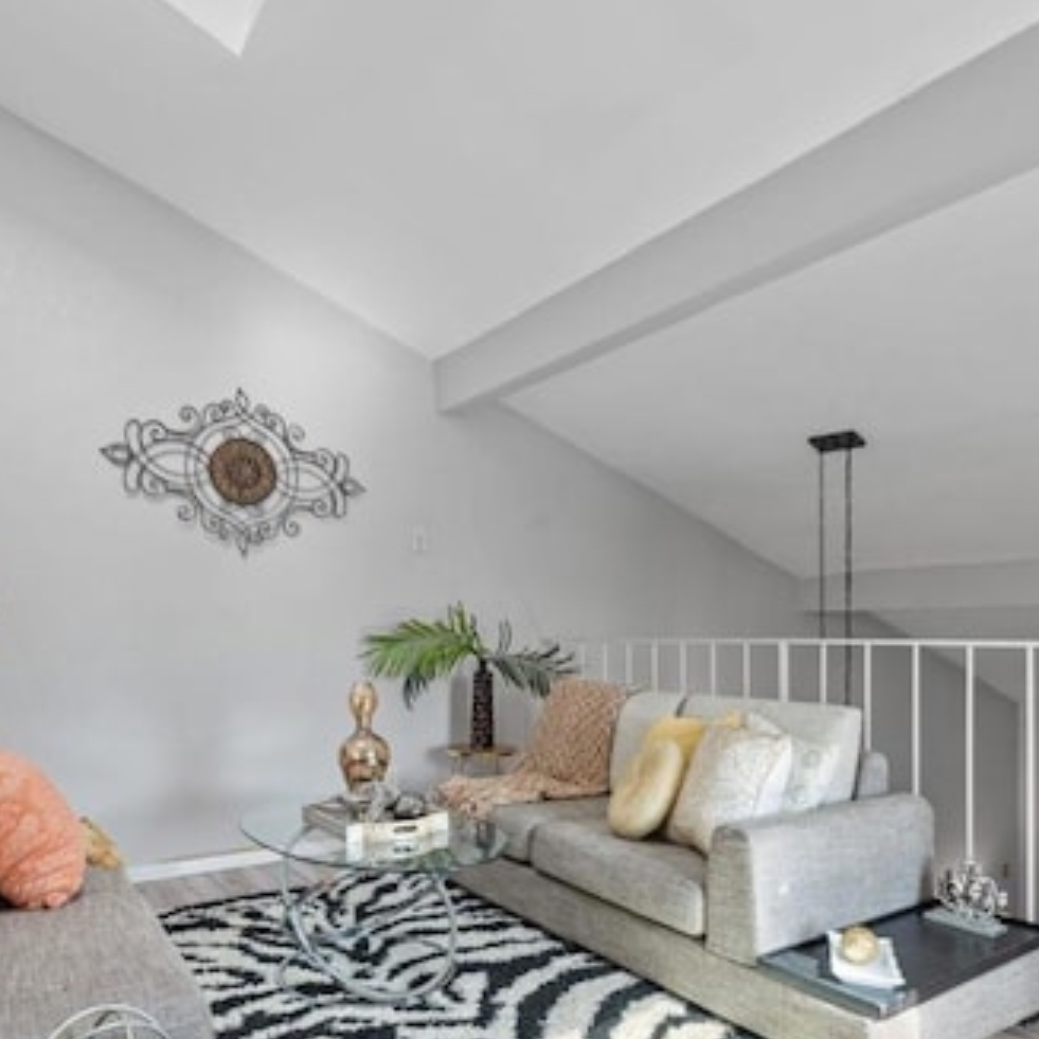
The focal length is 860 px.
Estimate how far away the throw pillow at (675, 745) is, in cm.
276.6
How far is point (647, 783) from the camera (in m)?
2.691
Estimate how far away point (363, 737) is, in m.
2.902
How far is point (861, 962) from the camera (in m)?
2.029
